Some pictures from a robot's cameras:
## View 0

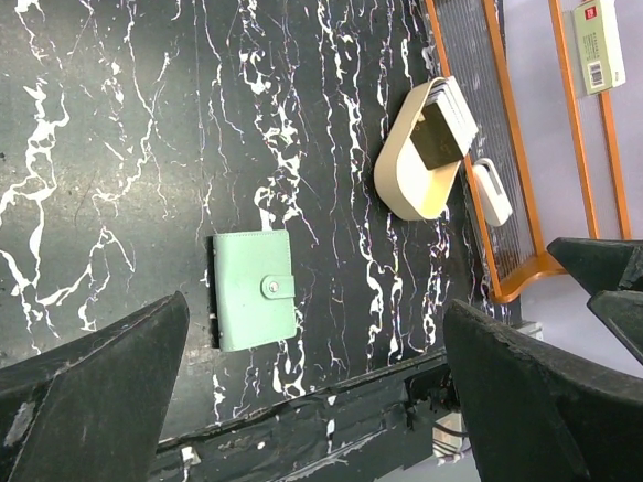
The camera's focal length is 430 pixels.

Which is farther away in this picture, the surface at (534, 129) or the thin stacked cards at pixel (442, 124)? It's the surface at (534, 129).
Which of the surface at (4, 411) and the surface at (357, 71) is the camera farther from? The farther one is the surface at (357, 71).
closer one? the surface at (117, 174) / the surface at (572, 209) The surface at (117, 174).
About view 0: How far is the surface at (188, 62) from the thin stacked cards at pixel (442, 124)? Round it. ~12 in
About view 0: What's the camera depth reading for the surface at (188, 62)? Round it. 15 in or so.
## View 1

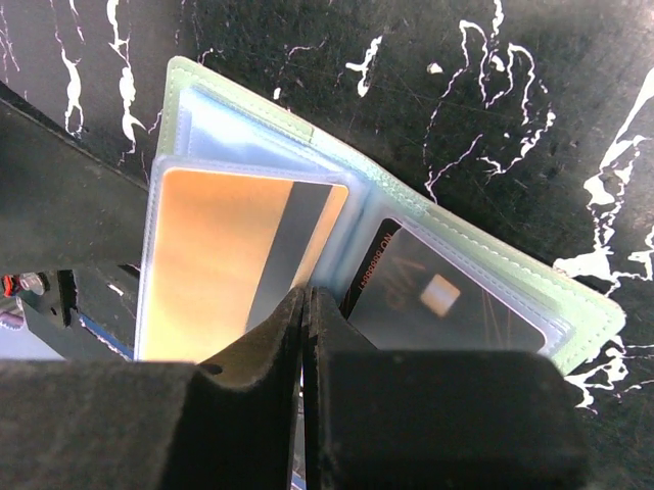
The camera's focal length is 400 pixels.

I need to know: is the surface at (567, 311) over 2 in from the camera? yes
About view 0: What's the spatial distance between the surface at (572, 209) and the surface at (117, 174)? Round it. Roughly 28 in in a straight line.
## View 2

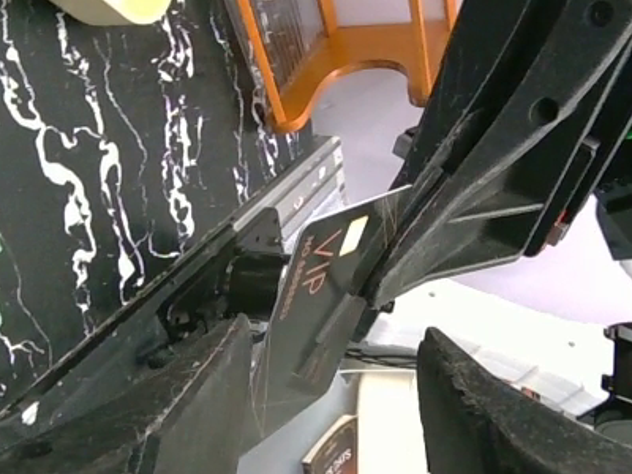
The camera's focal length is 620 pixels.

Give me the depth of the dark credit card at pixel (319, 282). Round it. About 7 in from the camera.
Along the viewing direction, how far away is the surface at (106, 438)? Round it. I'd say 3 in.
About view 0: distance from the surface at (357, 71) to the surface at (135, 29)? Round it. Roughly 10 in.
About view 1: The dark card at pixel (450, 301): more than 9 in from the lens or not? no
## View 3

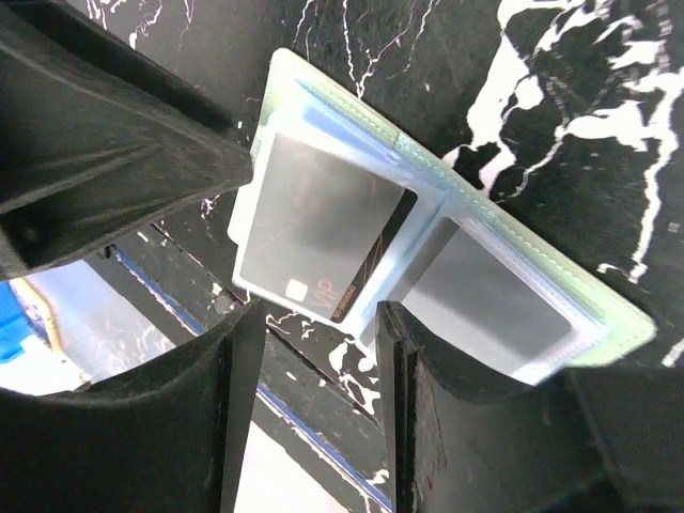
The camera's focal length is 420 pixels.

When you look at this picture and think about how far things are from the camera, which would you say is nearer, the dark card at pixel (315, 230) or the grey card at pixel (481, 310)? The grey card, by the look of it.
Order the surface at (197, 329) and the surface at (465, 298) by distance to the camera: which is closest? The surface at (465, 298) is closest.
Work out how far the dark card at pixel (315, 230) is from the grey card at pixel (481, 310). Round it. I'd say 3 in.
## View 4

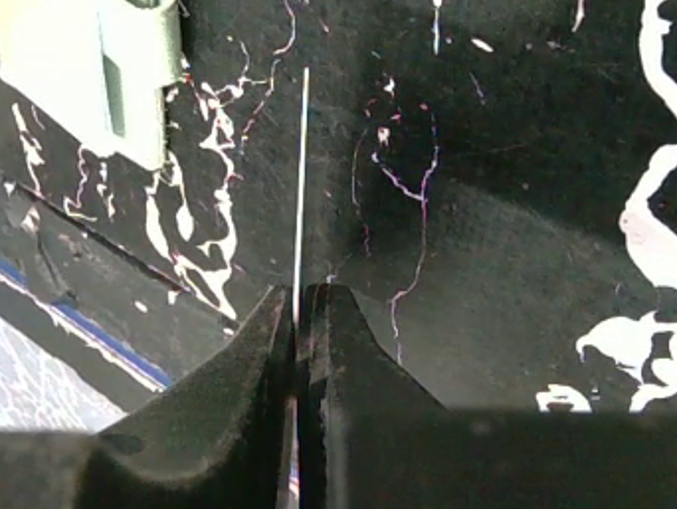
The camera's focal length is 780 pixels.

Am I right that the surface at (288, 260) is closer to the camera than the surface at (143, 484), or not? no
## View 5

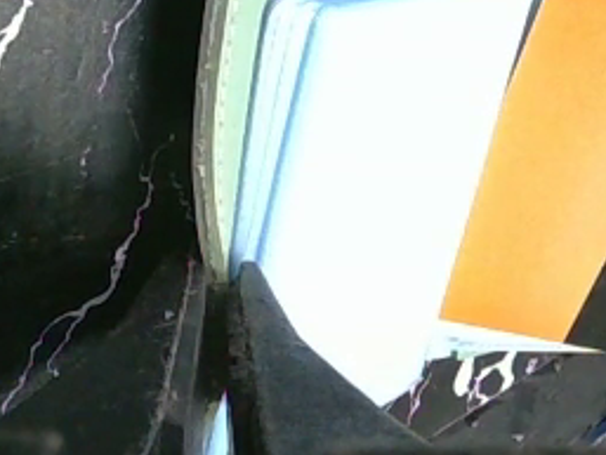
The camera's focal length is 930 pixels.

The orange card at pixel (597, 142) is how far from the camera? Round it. That's 7 in.
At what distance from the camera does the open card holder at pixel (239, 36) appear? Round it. Roughly 5 in from the viewpoint.
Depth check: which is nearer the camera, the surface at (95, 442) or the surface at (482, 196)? The surface at (95, 442), by the look of it.
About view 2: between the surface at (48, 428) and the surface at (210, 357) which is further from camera That's the surface at (48, 428).
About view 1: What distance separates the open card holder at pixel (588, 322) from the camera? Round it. Depth: 4 in.
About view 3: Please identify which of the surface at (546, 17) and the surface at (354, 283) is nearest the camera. The surface at (546, 17) is the nearer one.
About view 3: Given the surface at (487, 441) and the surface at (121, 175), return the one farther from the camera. The surface at (121, 175) sits farther back.
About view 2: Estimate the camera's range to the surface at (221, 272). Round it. 21 in, roughly.
